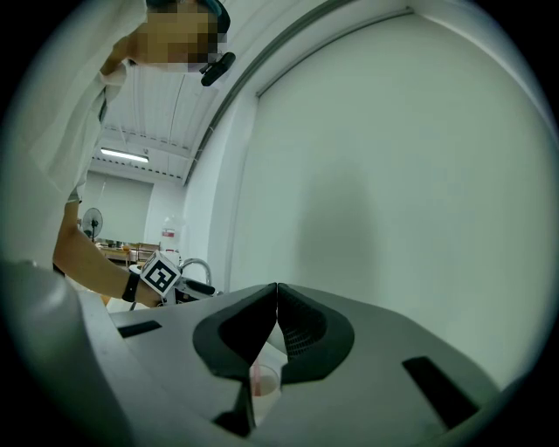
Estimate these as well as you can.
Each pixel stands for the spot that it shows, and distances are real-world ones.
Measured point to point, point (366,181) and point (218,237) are 0.789 m apart.
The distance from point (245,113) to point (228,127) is 0.214 m.
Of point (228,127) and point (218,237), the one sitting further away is point (228,127).
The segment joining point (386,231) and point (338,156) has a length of 0.276 m.
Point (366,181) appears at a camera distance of 0.318 m.
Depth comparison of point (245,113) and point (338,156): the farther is point (245,113).
